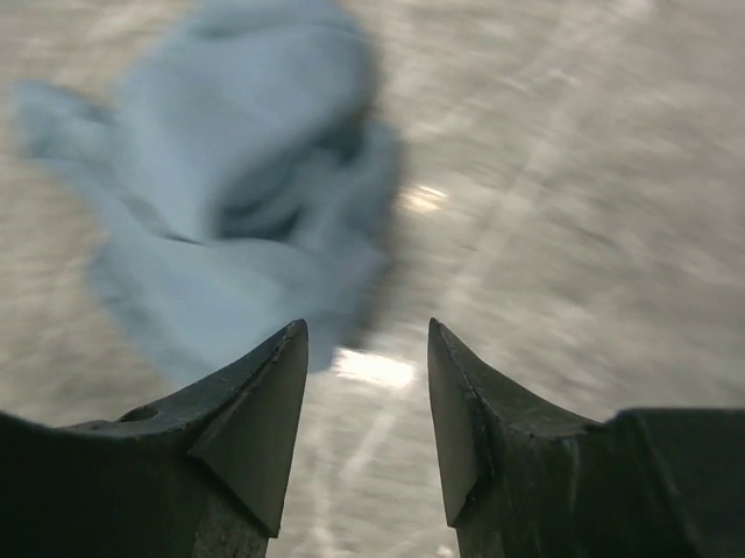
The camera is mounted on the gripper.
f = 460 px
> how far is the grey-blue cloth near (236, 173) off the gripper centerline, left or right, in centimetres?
Probably 7.5 centimetres to the left.
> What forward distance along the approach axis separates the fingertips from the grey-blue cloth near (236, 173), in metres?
Still 0.120 metres.
